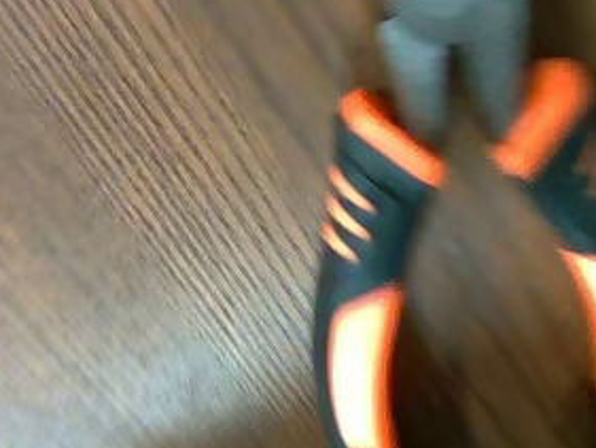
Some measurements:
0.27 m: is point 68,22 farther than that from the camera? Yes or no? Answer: No
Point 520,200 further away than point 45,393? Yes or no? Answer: No
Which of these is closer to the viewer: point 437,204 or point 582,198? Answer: Point 582,198
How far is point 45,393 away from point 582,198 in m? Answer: About 0.110 m
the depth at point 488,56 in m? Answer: About 0.101 m
